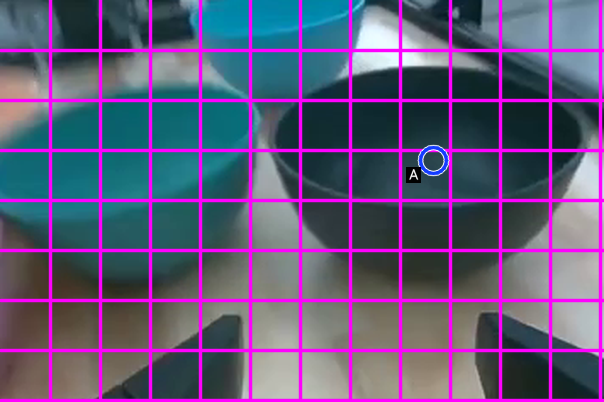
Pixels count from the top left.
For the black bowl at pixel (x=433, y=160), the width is 123 mm.
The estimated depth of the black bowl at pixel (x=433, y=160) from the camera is 332 mm.
